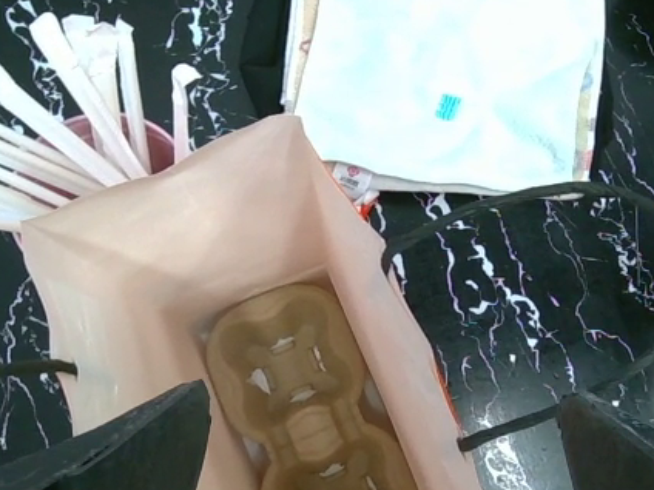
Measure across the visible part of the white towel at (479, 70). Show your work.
Actual size ≈ 22.9 cm
Endpoints: (304, 70), (589, 70)
Size in pixels = 589 - 304 = 285 px
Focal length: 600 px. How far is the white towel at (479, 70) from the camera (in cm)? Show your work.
Distance = focal length × actual size / size in pixels = 600 × 22.9 / 285 = 48.2 cm
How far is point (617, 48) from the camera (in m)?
0.541
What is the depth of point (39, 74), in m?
0.509
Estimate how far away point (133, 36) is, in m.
0.519
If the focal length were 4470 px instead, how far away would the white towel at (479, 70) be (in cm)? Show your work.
Distance = focal length × actual size / size in pixels = 4470 × 22.9 / 285 = 359.2 cm
